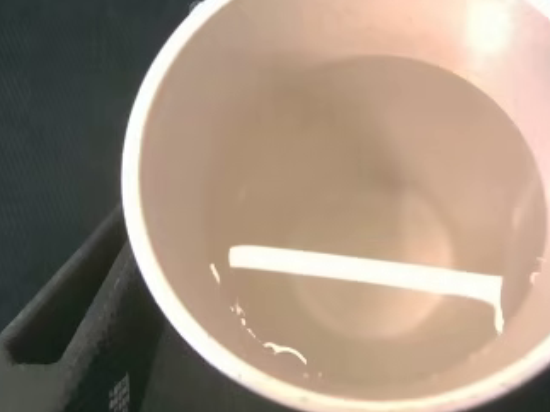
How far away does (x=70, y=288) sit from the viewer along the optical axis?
0.096 metres

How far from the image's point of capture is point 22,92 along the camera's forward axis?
218mm

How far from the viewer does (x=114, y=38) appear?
220 mm

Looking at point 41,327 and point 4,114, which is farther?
point 4,114

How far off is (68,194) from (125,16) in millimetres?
73

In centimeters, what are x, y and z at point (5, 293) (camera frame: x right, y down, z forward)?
(-8.7, 2.9, 19.5)

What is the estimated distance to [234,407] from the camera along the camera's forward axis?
17.3cm

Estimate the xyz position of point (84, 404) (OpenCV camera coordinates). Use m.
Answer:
(-0.026, 0.027, 0.079)

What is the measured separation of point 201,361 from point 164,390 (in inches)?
0.56

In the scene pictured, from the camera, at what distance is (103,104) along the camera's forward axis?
0.695 ft

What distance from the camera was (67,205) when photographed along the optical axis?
0.662 ft

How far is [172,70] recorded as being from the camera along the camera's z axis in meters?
0.093

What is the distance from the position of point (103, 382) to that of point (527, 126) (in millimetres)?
86

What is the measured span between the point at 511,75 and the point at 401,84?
2.2cm

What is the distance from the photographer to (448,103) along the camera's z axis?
109mm
